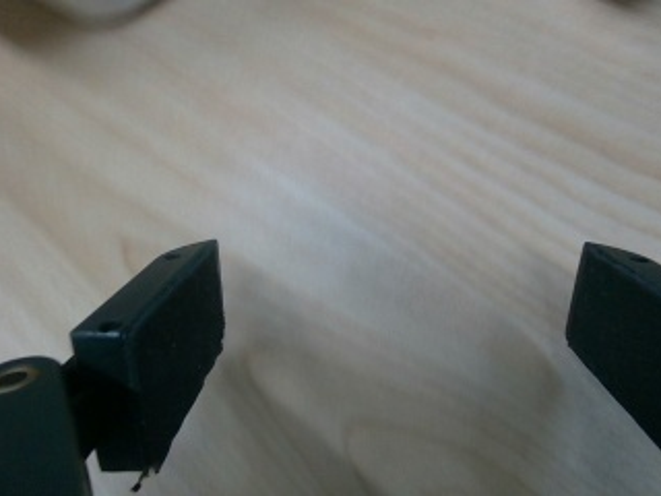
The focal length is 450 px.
the surface at (x=267, y=362) vs the surface at (x=502, y=139) farther: The surface at (x=502, y=139).
the surface at (x=259, y=160) depth value: 13.9 centimeters.
camera-nearest of the surface at (x=50, y=63) and the surface at (x=414, y=366): The surface at (x=414, y=366).
dist the surface at (x=267, y=362) to the surface at (x=122, y=255): 5.1 centimeters.
distance from camera to the surface at (x=312, y=275): 11.9 centimeters.
the surface at (x=122, y=255) depth from viewpoint: 12.4 centimeters.
